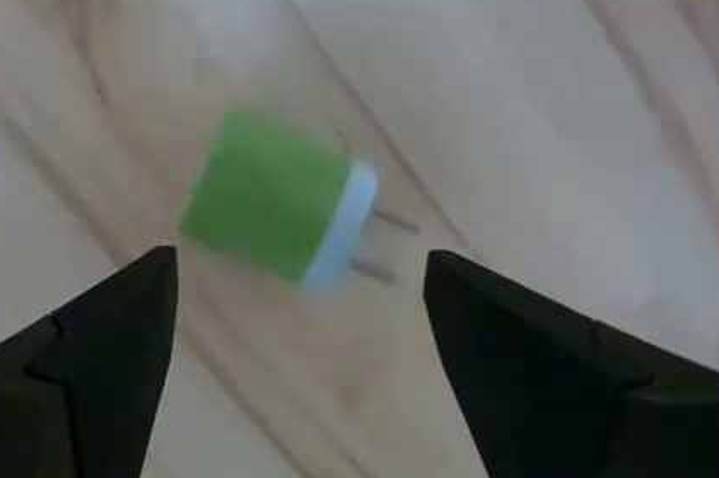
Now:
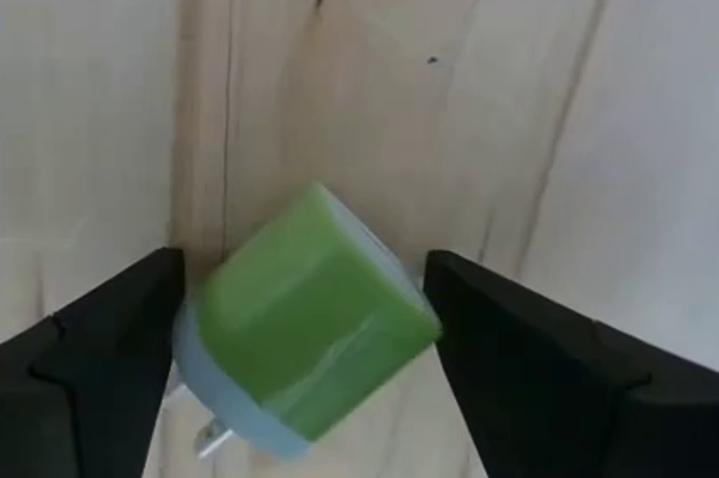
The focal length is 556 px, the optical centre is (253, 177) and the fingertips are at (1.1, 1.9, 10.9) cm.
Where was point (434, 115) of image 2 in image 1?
[227, 91]
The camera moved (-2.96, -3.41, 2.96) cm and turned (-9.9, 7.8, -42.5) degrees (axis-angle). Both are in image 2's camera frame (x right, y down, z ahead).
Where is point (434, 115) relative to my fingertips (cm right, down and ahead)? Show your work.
Match in image 1: (227, 91)
Lens distortion: small
Without the rotation = (227, 91) rotated by (9.9, -7.8, 42.5) degrees = (258, -26)
Parallax in x = 258 - 434 = -176 px
Pixels from centre = 258 - 253 = 5 px
Depth = (focal length · move right - pixels from centre · move ahead) / parallax = (556 · (-2.96) - 5 · 2.96) / (-176) = (-1645.76 - 14.8) / (-176) = -1660.56 / (-176) = 9.4 cm
Right of the camera = (x - centre x) · depth / focal length = (434 - 253) · 9.4 / 556 = 3.1 cm
Down from the camera = (y - centre y) · depth / focal length = (115 - 177) · 9.4 / 556 = -1.0 cm
From the fingertips = (right, down, depth) - fingertips = (3.1, -1.0, 9.4) - (1.1, 1.9, 10.9) = (2.0, -2.9, -1.5) cm
Between the fingers? no
